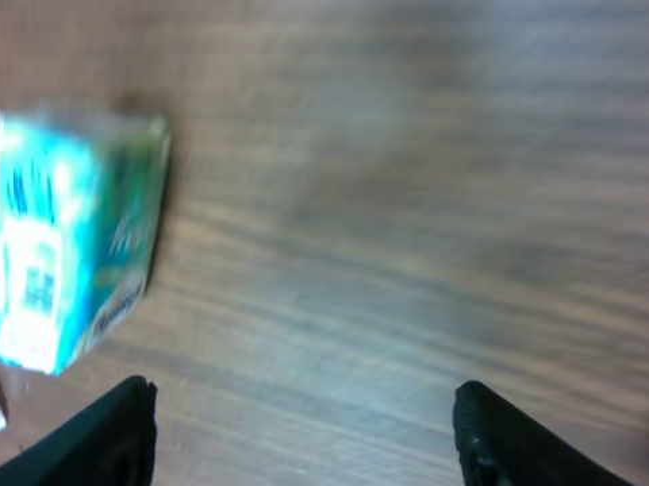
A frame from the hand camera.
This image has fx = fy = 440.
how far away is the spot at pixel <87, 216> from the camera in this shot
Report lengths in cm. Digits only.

11.6

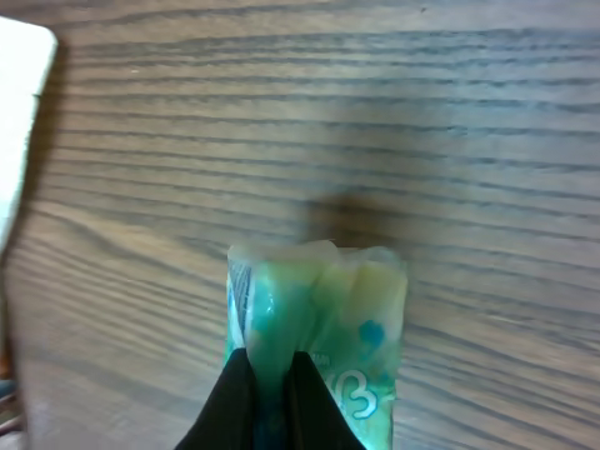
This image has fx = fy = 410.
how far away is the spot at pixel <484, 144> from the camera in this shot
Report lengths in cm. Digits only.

13.7

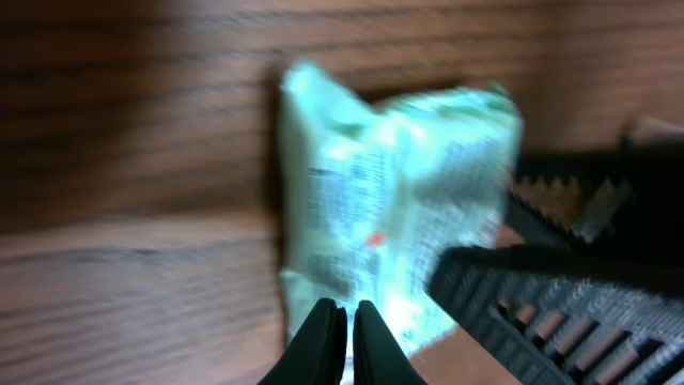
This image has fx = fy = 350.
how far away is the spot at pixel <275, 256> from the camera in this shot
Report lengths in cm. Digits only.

11.1

